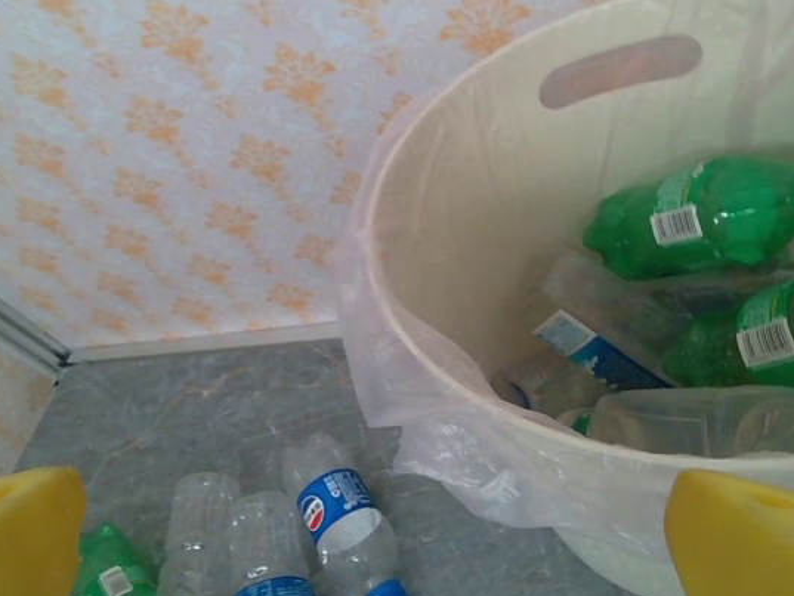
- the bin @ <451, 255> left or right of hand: Right
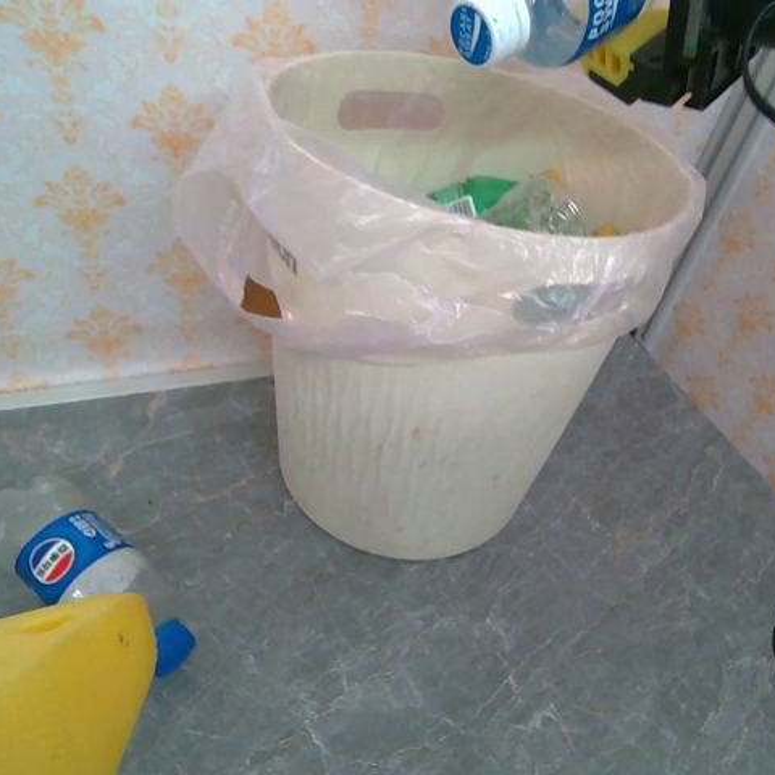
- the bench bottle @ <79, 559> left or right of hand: Left
